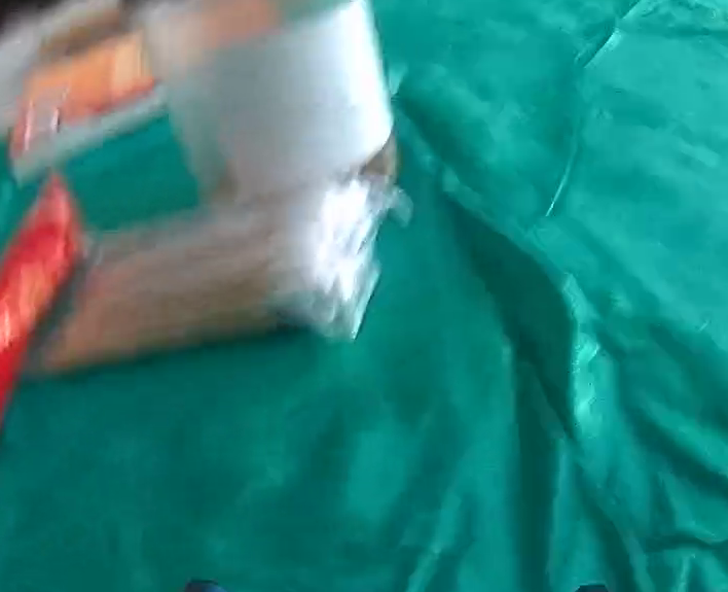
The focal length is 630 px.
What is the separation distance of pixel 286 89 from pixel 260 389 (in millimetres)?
103

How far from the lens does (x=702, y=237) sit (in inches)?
7.95

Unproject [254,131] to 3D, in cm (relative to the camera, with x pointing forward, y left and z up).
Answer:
(22.0, 3.9, 6.0)

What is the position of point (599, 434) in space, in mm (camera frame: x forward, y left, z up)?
(152, -60, -34)

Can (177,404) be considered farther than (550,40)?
No

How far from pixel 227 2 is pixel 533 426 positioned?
16.4 centimetres

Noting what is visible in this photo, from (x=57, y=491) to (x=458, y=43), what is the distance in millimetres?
339

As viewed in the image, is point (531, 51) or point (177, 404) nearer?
point (177, 404)

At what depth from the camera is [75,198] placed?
1.118 feet

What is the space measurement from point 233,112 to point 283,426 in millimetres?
111

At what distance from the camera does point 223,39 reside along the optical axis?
0.657 feet

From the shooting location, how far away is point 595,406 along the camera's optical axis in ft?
0.521

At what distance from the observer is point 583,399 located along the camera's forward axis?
0.161 metres

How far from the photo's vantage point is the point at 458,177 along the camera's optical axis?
257 mm

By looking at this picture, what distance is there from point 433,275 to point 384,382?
4.8cm

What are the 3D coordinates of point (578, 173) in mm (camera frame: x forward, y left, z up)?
(244, -85, 52)

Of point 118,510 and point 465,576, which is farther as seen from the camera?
point 118,510

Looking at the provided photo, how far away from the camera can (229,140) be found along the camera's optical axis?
22.2 cm

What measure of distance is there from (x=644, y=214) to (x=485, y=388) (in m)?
0.101

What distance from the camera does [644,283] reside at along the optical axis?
19.0cm

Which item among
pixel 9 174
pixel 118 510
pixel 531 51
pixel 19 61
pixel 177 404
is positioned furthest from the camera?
pixel 19 61

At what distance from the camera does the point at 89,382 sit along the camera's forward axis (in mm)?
214

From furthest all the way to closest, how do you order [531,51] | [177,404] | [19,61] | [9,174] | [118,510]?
[19,61] > [9,174] > [531,51] > [177,404] > [118,510]
